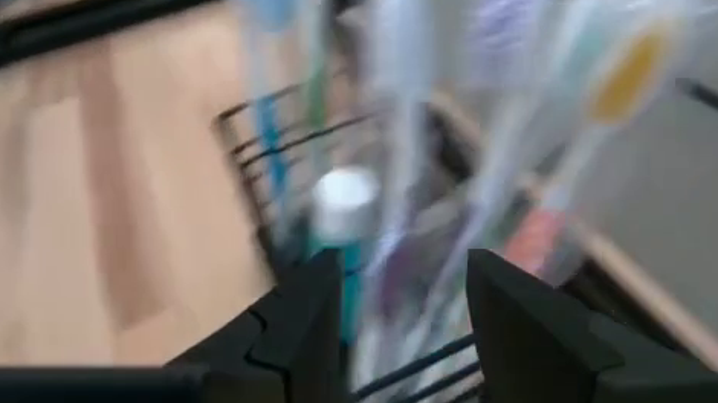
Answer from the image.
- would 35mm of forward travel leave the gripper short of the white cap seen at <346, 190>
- yes
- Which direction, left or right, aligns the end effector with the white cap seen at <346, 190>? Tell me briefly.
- That's left.
